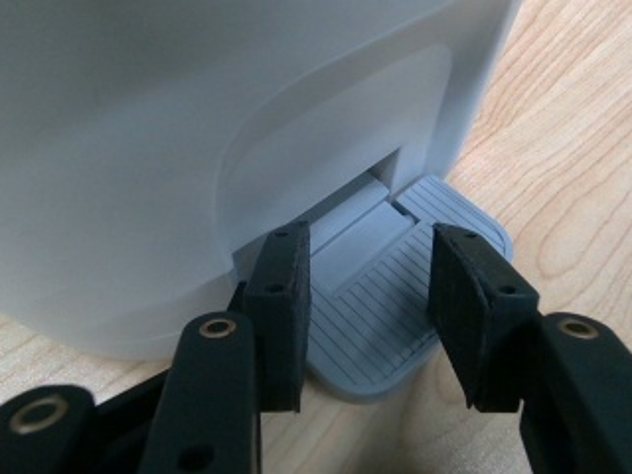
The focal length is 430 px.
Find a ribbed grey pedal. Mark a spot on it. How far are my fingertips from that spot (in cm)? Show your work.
Where the fingertips would meet: at (368, 261), depth ≈ 11.2 cm
Ribbed grey pedal: at (372, 330), depth ≈ 9.8 cm
Forward = object depth − fingertip depth = 9.8 − 11.2 = -1.4 cm
Right of the fingertips ≈ -0.1 cm
Down from the fingertips ≈ 1.5 cm
Straight-line distance = √(forward² + right² + down²) = √((-1.4)² + (-0.1)² + 1.5²) = 2.1 cm
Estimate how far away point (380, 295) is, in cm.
10.3
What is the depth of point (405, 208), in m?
0.121
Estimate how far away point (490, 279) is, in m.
0.073
